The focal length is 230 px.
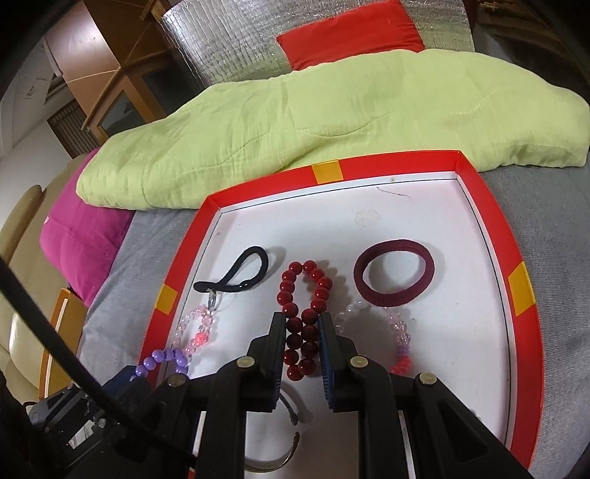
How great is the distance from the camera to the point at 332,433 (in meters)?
0.10

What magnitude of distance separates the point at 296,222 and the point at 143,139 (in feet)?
1.13

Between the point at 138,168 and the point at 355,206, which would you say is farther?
the point at 138,168

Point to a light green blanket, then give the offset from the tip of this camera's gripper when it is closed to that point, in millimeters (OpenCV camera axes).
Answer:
(332, 110), offset (32, -186, 61)

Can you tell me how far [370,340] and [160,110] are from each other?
35.77 inches

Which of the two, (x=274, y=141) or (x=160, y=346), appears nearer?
(x=160, y=346)

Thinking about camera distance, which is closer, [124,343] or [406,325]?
[406,325]

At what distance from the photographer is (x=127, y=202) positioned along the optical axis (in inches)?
10.83

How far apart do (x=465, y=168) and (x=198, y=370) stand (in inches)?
10.39

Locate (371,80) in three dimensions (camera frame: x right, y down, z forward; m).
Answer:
(0.080, -0.198, 0.183)

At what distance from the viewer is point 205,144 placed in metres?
0.22

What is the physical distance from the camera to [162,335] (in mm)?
170

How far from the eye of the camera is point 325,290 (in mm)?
138

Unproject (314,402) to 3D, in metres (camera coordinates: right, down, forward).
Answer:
(0.008, 0.079, 0.108)

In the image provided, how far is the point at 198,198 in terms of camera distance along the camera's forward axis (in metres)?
0.26

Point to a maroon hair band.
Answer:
(394, 273)

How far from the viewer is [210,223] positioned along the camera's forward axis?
0.786 ft

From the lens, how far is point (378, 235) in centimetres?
15.5

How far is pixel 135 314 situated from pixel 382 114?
0.36 m

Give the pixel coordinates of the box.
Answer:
(520,291)
